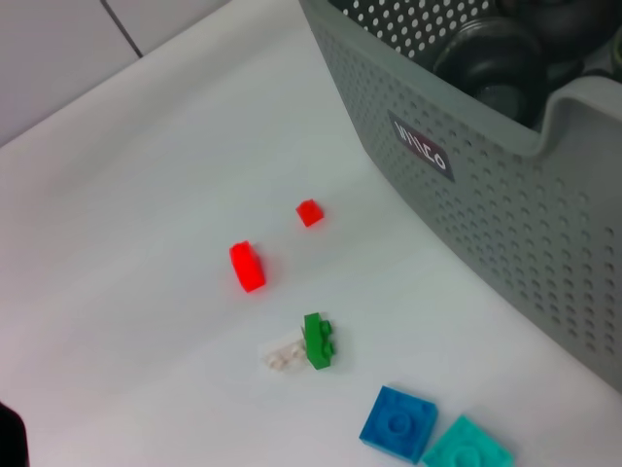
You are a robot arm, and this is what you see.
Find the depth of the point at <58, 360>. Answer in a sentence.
Looking through the camera, the point at <58, 360> is about 45.5 centimeters away.
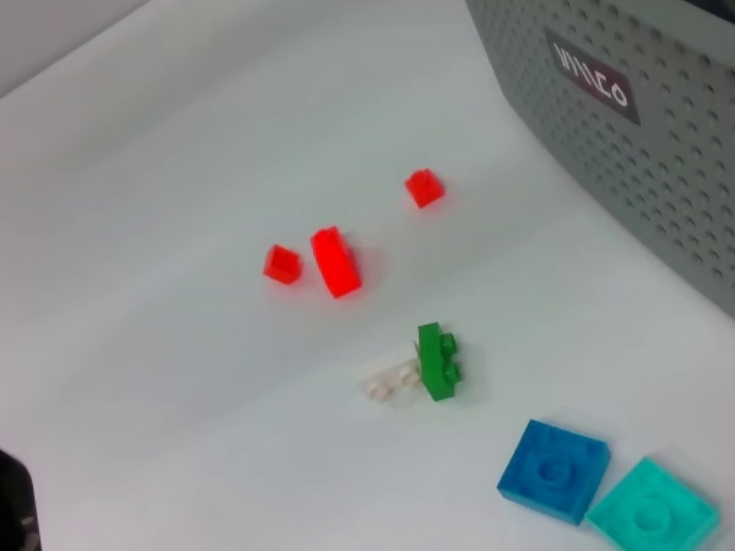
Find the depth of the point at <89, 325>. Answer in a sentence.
Looking through the camera, the point at <89, 325> is about 52.2 centimeters away.
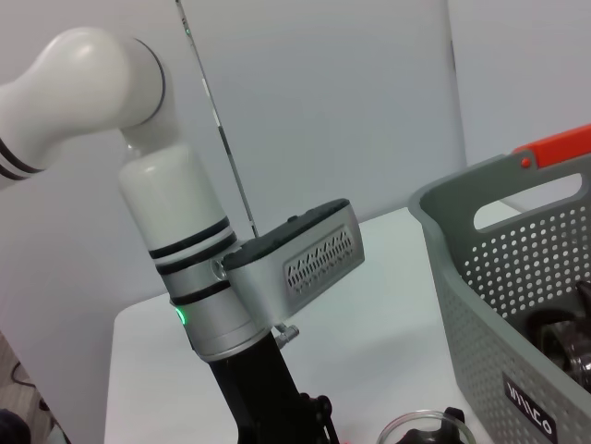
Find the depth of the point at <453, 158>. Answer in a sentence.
Looking through the camera, the point at <453, 158> is about 88.3 centimeters away.
